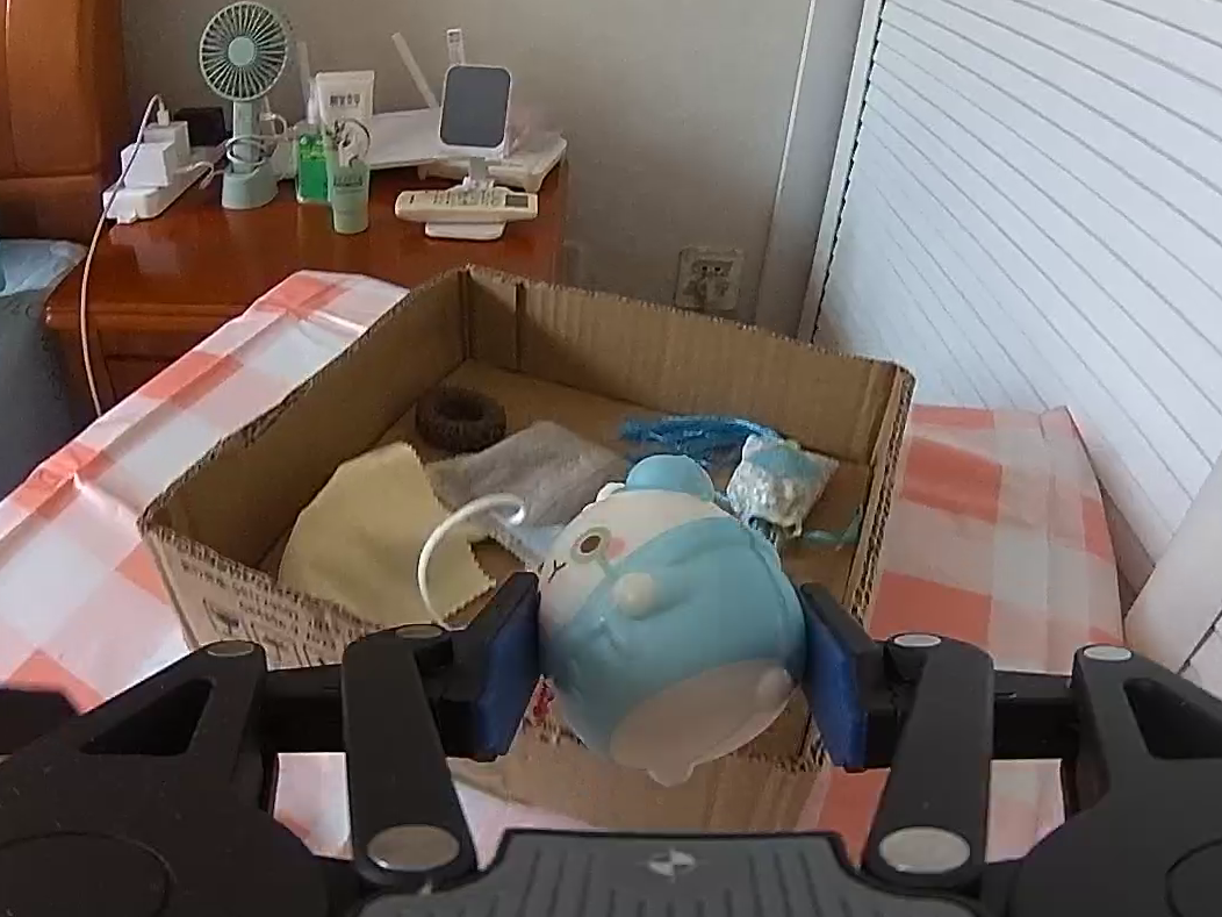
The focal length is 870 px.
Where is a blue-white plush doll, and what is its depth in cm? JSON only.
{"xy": [671, 620], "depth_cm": 11.6}
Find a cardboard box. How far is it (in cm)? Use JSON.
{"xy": [581, 358], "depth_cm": 47.6}
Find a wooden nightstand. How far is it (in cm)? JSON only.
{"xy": [180, 274], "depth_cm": 69.1}
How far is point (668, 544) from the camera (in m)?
0.123
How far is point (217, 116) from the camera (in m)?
0.859
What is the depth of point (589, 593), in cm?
12.1
